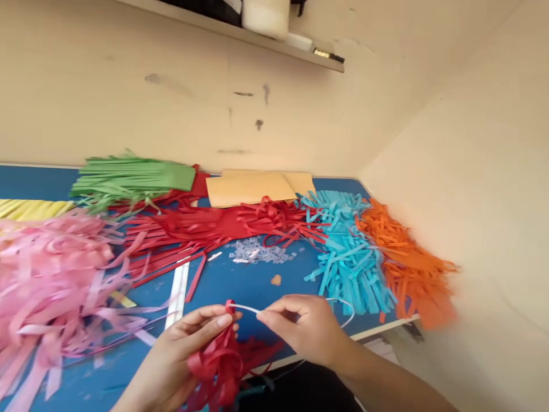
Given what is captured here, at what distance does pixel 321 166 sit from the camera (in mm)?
617

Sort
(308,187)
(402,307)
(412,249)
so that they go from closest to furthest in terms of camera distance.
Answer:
1. (402,307)
2. (412,249)
3. (308,187)

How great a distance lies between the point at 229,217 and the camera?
0.476 m

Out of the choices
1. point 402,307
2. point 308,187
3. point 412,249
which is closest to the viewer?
point 402,307

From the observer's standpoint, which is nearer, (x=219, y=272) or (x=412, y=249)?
(x=219, y=272)

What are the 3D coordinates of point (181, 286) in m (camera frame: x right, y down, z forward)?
(-0.168, 0.199, 0.369)

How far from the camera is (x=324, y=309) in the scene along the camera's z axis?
0.219 metres

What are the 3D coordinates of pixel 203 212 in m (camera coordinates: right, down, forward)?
(-0.170, 0.020, 0.482)

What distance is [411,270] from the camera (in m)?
0.405

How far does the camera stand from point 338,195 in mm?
607

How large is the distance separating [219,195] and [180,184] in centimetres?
10.2

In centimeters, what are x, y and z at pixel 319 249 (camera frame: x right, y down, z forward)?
(11.5, 14.7, 44.6)

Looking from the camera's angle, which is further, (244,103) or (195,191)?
(195,191)

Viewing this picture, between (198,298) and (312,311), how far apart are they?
0.234 meters

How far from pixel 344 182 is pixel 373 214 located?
9.37 inches

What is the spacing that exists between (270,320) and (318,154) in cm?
55.6

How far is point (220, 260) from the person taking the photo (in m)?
0.412

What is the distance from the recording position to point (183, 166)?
56.0 cm

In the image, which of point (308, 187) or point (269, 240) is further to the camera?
point (308, 187)

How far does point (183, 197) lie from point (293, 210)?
0.927ft

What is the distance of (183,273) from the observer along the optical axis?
384 millimetres

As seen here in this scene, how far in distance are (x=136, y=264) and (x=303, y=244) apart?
33.7 cm

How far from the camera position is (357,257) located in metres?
0.426
